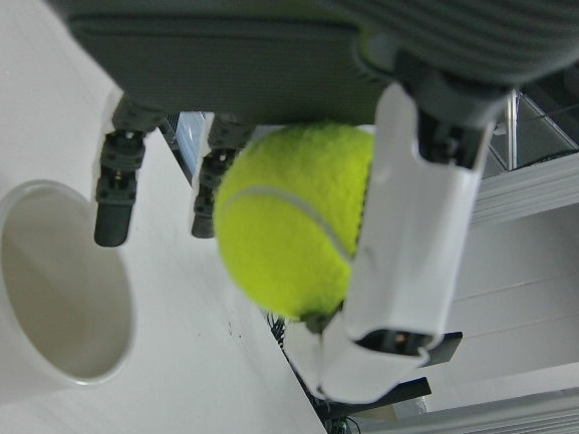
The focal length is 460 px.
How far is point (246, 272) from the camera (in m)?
0.12
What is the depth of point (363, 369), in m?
0.09
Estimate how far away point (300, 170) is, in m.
0.11
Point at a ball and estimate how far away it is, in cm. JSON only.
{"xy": [287, 227], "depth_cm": 10.9}
